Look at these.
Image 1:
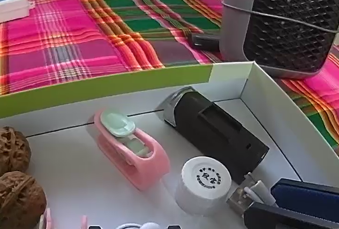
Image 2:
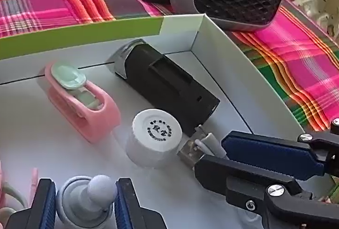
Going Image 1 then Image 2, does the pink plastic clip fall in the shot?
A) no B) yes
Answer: A
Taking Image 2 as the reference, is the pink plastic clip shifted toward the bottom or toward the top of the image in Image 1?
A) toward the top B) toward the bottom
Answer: B
